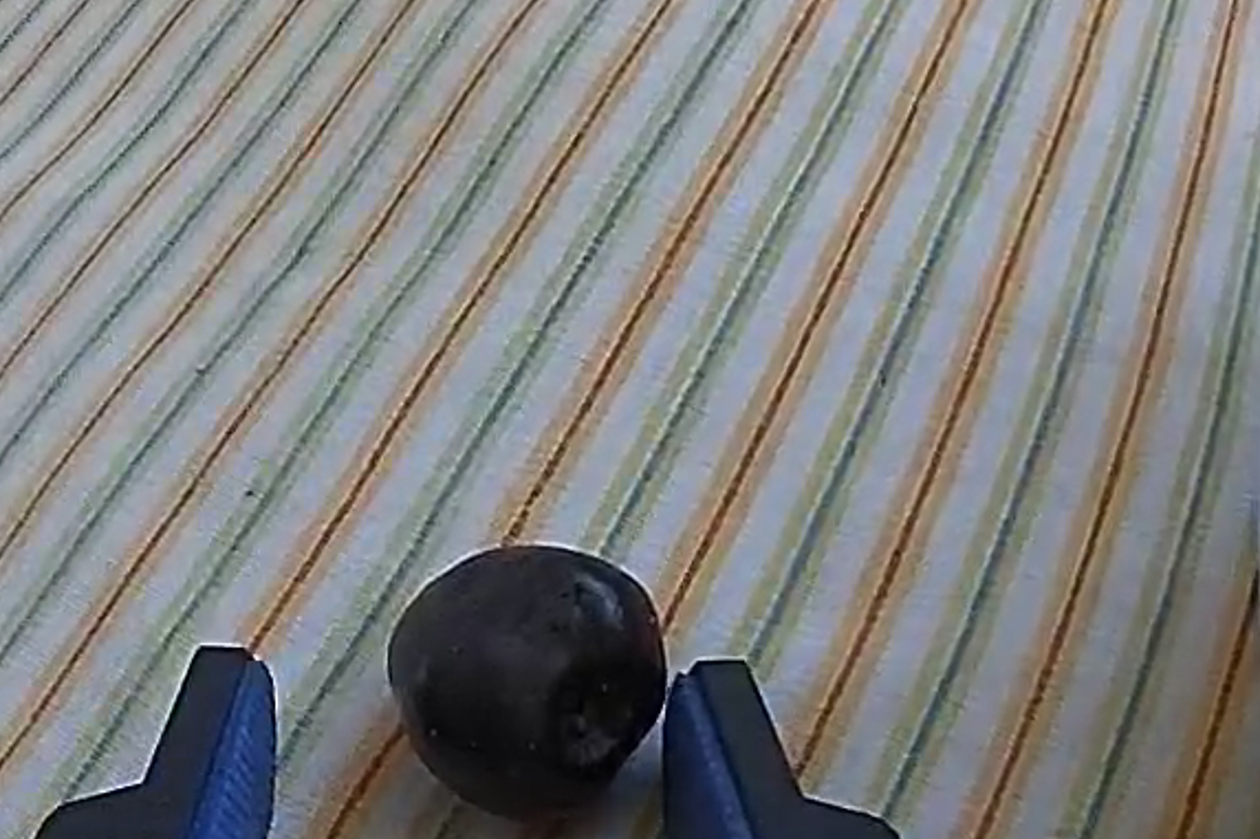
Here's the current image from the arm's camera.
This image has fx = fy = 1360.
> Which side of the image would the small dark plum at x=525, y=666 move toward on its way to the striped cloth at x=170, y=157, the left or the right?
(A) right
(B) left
B
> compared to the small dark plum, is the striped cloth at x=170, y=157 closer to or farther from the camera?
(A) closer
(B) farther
B
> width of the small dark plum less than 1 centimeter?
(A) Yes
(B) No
B
